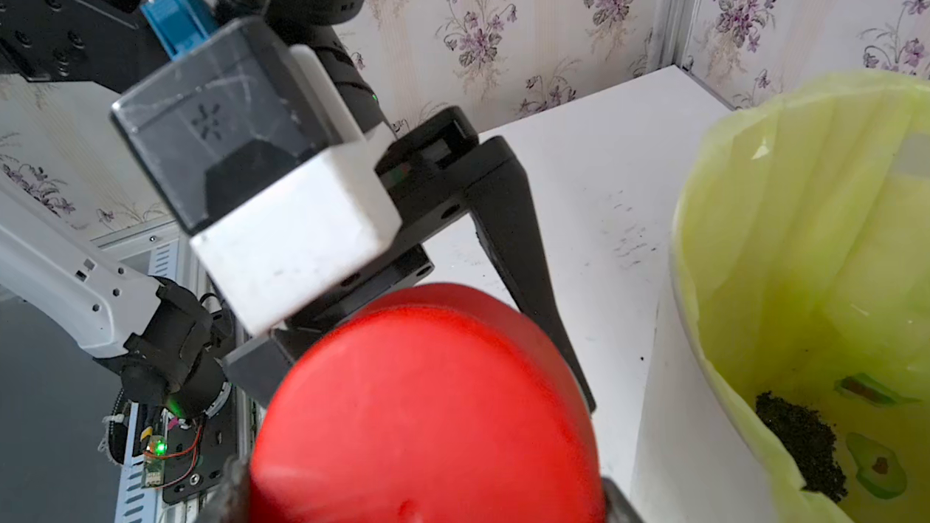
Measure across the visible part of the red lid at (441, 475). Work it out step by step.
Physical size ≈ 5.9 cm
Endpoints: (251, 475), (599, 475)
Apparent size = 599 − 251 = 348 px
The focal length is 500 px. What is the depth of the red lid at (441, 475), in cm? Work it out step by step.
Depth = focal length × physical size ÷ apparent size = 500 × 5.9 ÷ 348 = 8.5 cm
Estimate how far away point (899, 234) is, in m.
0.288
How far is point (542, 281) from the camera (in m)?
0.175
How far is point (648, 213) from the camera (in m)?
0.616
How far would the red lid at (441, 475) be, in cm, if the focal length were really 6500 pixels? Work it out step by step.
Depth = focal length × physical size ÷ apparent size = 6500 × 5.9 ÷ 348 = 110.2 cm
